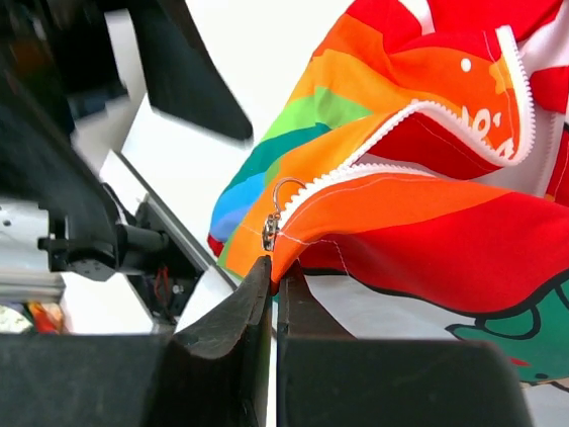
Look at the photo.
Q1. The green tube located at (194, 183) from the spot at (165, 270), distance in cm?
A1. not visible

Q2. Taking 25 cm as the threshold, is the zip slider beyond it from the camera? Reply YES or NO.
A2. NO

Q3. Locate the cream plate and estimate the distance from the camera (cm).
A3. not in frame

